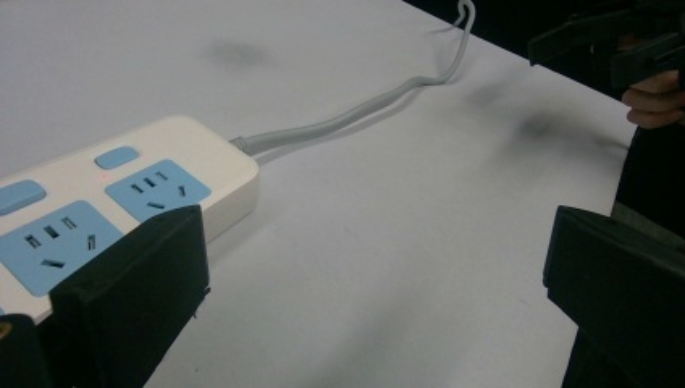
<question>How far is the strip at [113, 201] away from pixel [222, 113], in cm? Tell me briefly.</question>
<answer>About 12.7cm apart.</answer>
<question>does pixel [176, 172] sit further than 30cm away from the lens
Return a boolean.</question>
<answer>false</answer>
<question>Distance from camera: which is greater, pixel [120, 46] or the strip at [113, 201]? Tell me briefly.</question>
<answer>It would be pixel [120, 46].</answer>
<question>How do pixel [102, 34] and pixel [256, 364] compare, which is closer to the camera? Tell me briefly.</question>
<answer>The nearer one is pixel [256, 364].</answer>
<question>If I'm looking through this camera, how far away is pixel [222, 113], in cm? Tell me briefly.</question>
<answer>26.6cm or so.</answer>
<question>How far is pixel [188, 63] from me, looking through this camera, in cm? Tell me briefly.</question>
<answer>About 30.4cm from the camera.</answer>
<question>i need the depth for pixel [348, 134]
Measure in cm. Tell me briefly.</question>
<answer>The camera is 28.3cm from pixel [348, 134].</answer>
